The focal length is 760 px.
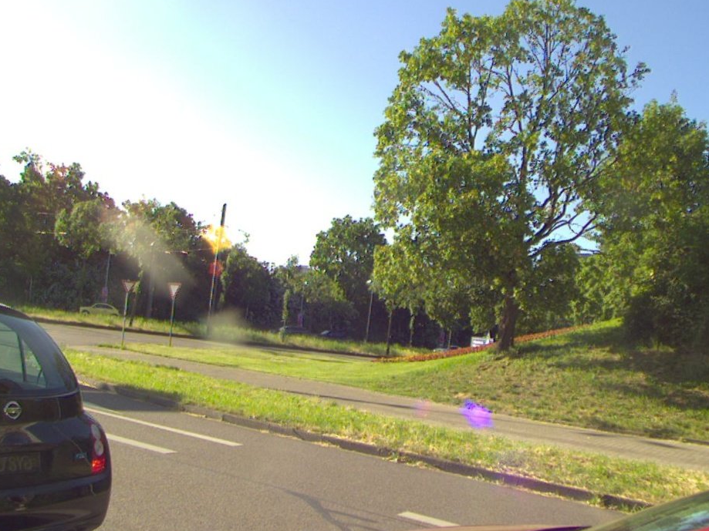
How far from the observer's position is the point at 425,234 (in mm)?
20810

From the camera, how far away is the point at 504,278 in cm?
2146

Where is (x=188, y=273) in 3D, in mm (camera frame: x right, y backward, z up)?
(-16684, -75763, -778)

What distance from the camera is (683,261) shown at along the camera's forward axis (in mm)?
22054

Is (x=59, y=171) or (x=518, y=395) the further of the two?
(x=59, y=171)

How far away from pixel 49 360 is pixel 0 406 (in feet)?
1.85

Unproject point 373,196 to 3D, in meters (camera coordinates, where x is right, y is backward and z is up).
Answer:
(0.54, -22.71, 1.90)

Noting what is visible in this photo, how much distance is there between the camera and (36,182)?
73.4 metres

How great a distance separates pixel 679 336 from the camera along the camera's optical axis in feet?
70.1

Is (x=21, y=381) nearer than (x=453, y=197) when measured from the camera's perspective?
Yes

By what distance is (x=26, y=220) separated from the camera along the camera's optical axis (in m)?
72.4

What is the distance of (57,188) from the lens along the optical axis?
7797cm

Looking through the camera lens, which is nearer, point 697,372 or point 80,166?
point 697,372

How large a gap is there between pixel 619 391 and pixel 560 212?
818 centimetres

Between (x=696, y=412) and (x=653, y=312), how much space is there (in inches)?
217

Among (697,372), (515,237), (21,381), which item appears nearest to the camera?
(21,381)

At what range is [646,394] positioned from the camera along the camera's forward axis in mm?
18511

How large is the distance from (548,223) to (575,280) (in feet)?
14.2

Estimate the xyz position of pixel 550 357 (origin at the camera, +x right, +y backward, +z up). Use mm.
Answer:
(5871, -23095, -2707)

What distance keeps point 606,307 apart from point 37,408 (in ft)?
165

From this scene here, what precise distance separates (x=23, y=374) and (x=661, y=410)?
16359 millimetres

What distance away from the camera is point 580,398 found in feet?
62.3

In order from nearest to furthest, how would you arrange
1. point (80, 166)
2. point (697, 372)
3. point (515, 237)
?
point (697, 372)
point (515, 237)
point (80, 166)
